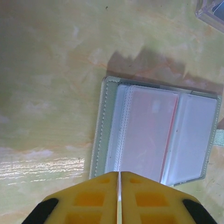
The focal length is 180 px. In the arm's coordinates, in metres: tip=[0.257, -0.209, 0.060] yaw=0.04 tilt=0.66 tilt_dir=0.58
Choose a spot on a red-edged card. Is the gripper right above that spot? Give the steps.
Red-edged card: at (148, 135)
Spot straight below the gripper: (83, 141)
Error right in the image ≈ 0.053 m
Error up in the image ≈ -0.001 m
Image right, in the arm's axes = (cos(yaw), sin(yaw)) = (cos(0.04), sin(0.04)) = (0.999, 0.040)
Image up, in the arm's axes = (-sin(yaw), cos(yaw)) = (-0.040, 0.999)
Move = error right × image right + error up × image up = 0.053 × (0.999, 0.040) + (-0.001) × (-0.040, 0.999) = (0.053, 0.001) m
Target = tip + move = (0.257, -0.209) + (0.053, 0.001) = (0.310, -0.208) m
Length of the move = √(0.053² + 0.001²) = 0.053 m
Lined up (within 0.02 m)? 0.053 ≥ 0.02, so no
